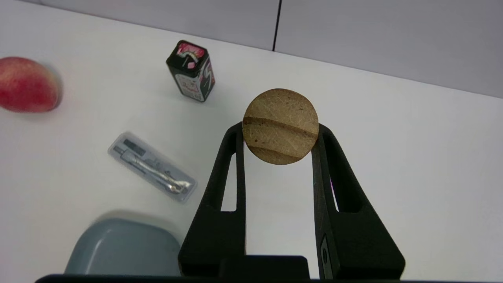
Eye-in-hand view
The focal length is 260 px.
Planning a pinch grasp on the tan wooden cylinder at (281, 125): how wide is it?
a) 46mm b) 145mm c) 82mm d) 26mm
d
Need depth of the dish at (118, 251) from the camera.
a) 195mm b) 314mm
b
